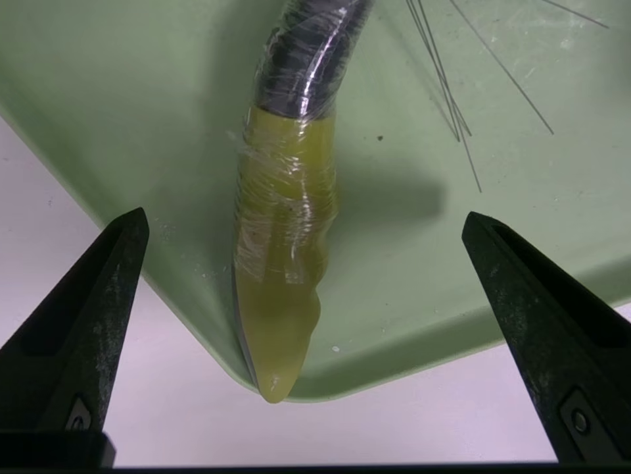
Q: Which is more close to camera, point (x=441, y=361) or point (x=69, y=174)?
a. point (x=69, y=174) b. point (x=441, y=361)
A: a
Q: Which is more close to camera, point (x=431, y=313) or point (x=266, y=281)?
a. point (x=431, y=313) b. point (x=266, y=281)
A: b
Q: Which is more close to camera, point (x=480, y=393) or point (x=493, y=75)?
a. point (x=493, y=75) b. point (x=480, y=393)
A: a
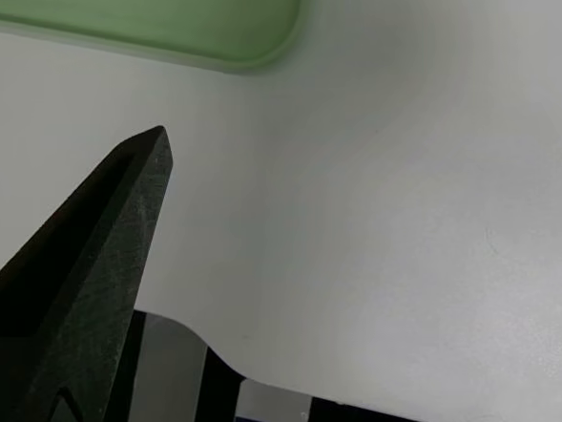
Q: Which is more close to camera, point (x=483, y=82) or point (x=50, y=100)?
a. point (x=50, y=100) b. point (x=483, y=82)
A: b
